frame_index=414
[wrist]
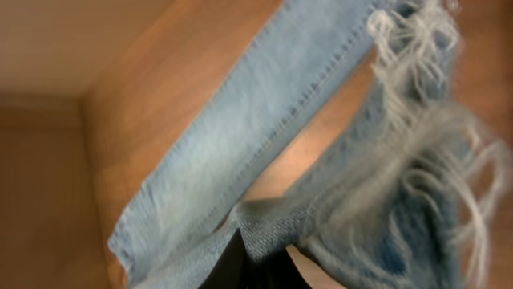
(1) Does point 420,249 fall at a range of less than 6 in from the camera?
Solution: No.
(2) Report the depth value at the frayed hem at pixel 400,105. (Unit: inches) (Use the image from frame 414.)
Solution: 11.2
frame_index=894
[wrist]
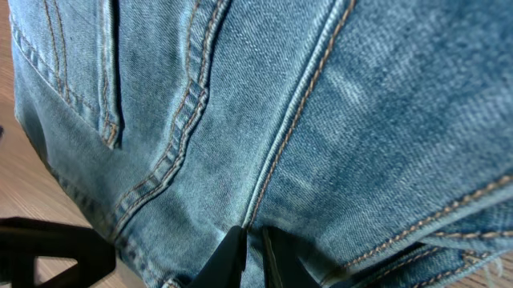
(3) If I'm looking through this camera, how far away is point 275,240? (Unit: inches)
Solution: 3.1
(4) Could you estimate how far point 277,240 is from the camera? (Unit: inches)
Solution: 3.1
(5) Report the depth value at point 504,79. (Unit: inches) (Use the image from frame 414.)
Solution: 9.3
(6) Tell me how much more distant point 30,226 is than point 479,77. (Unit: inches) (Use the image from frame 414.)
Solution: 20.3
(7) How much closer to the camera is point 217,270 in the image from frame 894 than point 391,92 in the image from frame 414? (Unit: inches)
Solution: 9.0
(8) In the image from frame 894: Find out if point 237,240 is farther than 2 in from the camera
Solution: Yes.
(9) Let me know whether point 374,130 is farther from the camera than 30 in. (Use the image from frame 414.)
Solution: No.
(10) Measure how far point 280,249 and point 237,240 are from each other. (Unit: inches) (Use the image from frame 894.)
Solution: 0.5
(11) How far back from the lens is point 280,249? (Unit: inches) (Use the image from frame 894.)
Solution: 2.8
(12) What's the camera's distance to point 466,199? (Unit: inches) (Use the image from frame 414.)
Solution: 10.0
